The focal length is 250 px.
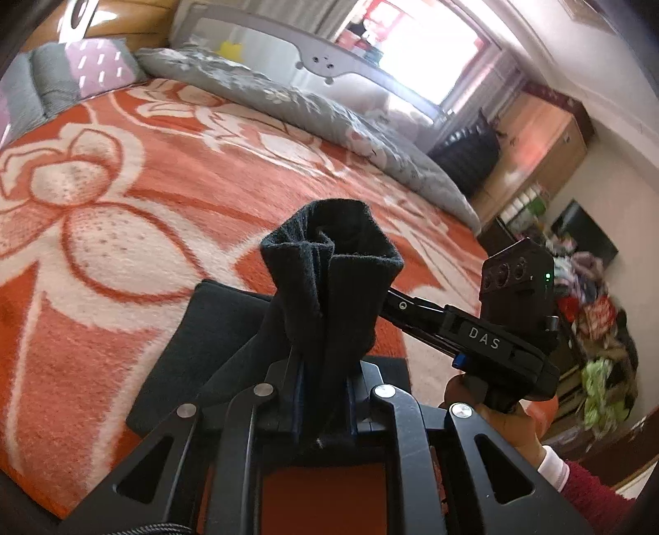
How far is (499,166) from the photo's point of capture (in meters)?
1.859

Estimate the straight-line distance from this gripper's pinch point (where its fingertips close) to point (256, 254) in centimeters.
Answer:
25.7

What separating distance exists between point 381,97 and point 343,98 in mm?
259

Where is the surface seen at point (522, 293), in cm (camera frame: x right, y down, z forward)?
(14.3, 1.2, 14.2)

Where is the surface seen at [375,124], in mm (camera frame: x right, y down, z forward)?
(298, -883, 1264)

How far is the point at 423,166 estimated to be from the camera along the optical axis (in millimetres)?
1139

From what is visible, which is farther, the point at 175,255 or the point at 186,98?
the point at 186,98

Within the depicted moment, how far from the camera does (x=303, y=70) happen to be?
3.881 feet

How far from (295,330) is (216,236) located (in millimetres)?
301

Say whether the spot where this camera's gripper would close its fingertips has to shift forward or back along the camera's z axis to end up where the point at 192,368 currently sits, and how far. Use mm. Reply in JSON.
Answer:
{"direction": "forward", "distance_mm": 57}

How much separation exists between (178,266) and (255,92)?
82.0 centimetres

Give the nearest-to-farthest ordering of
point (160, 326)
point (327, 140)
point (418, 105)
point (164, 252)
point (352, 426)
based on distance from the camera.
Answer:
point (352, 426) < point (160, 326) < point (164, 252) < point (327, 140) < point (418, 105)

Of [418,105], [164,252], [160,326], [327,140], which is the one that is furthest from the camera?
[418,105]

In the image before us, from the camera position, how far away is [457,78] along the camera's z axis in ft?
5.496

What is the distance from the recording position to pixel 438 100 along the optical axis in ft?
6.241

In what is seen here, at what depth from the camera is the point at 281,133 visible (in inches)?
30.37

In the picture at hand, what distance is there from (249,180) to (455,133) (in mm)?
2382

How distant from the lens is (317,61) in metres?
1.140

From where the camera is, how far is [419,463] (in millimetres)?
48

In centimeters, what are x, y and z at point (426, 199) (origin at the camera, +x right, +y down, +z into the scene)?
(47.6, -35.7, 107.1)

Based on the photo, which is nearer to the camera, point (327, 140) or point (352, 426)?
point (352, 426)

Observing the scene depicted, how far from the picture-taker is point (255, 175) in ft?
1.635

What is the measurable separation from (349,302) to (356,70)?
67.87 inches

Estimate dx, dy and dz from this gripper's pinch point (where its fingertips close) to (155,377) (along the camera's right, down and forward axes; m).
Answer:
(-0.144, 0.052, 0.039)

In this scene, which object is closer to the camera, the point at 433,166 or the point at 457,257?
the point at 457,257

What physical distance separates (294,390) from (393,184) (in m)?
1.009

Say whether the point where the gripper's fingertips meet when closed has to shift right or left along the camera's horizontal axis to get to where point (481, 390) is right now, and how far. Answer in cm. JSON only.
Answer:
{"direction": "right", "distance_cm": 11.5}
